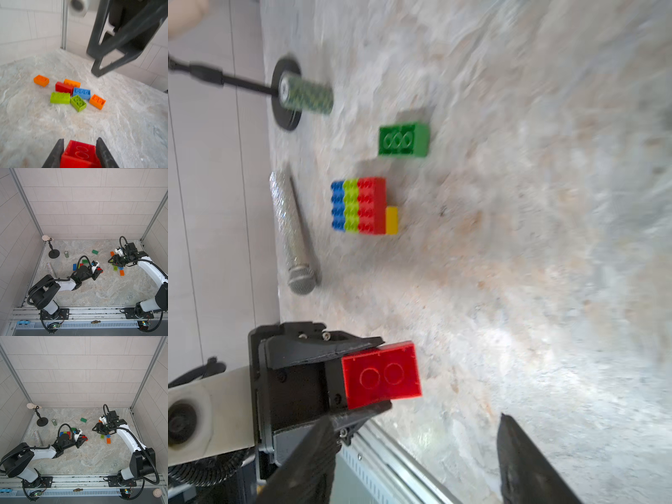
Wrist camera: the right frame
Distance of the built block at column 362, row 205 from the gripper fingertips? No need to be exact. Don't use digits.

two hundred ninety-eight millimetres

